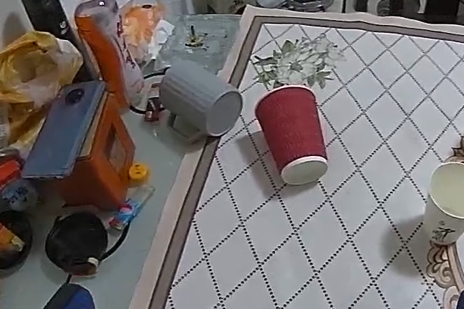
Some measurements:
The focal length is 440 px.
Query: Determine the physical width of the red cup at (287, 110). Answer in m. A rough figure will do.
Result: 0.07m
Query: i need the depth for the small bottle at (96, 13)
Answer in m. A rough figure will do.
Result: 0.56m
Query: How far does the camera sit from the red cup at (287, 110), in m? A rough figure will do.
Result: 0.56m
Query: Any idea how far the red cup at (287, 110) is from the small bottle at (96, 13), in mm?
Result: 305mm
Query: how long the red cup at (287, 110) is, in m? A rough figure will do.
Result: 0.13m
